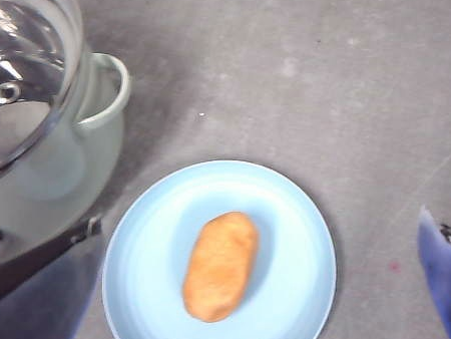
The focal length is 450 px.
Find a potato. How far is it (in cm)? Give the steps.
Location: (219, 266)
Opposite edges: (203, 320), (237, 212)
Size in pixels = √((237 - 203)² + (320 - 212)²) = 113 px
Actual size ≈ 8.9 cm
Depth = focal length × actual size / size in pixels = 450 × 8.9 / 113 = 35.4 cm
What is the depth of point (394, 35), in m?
0.542
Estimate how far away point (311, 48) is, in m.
0.535
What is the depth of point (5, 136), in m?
0.441
